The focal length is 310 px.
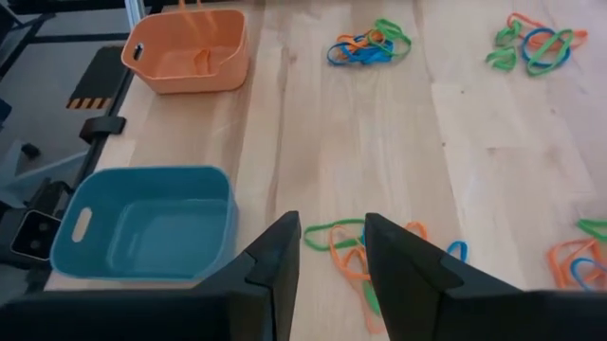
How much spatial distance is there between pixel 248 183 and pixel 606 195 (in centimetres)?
36.7

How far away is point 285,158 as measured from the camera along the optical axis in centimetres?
35.8

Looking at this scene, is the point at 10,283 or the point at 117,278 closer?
the point at 117,278

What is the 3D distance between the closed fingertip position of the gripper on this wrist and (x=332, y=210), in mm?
215

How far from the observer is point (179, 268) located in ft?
1.001

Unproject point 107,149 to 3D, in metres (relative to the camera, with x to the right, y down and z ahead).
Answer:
(-0.252, -0.030, 0.390)

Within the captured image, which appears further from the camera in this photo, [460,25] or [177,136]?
[460,25]

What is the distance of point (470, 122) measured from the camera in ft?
1.179

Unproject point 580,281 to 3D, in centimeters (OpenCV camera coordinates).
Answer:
(24.3, 9.6, 26.7)

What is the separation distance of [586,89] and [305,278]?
1.319 feet

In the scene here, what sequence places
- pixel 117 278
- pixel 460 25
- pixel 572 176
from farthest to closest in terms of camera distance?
1. pixel 460 25
2. pixel 572 176
3. pixel 117 278

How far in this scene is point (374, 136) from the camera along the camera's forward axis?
1.187ft

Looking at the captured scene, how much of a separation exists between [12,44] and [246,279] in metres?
2.711

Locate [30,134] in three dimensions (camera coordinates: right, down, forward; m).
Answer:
(-1.385, -0.196, 1.536)

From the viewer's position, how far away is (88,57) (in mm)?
1808

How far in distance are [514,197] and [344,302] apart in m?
0.203

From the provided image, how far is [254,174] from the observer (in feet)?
1.155

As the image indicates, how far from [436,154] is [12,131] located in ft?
6.737

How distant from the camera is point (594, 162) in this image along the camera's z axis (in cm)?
32.0

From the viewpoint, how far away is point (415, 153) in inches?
13.61

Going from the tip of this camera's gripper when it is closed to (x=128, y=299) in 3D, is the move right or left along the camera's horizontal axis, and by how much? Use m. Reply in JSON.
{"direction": "left", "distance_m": 0.030}

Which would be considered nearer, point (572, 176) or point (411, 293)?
point (411, 293)

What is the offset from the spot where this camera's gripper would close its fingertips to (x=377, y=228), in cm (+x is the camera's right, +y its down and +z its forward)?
(1.1, -0.2, -1.8)

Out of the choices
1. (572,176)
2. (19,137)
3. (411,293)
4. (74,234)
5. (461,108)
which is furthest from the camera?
(19,137)

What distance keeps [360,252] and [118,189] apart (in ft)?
0.841

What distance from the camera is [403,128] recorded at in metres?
0.364

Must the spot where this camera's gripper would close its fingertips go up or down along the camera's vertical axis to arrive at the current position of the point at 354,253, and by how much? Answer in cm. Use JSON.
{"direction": "down", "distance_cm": 6.0}
